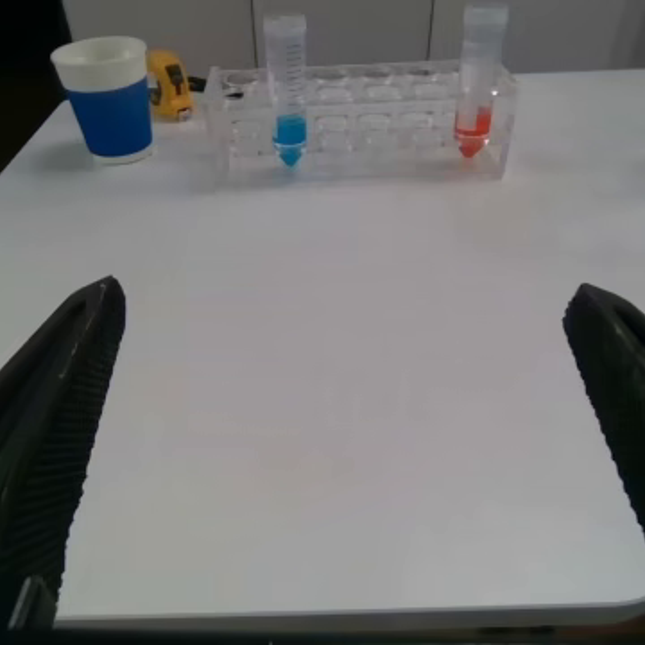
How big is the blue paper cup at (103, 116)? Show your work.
Real span ≈ 10.5 cm
Endpoints: (98, 39), (106, 162)
Apparent span = √((106 - 98)² + (162 - 39)²) = 123 px
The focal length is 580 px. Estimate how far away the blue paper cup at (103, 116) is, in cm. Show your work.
Depth = focal length · real span / apparent span = 580 · 10.5 / 123 = 49.5 cm
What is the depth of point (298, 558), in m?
0.235
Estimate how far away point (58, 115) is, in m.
0.609
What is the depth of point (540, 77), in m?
0.625
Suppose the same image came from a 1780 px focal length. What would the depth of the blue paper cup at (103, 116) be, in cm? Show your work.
Depth = focal length · real span / apparent span = 1780 · 10.5 / 123 = 152.0 cm
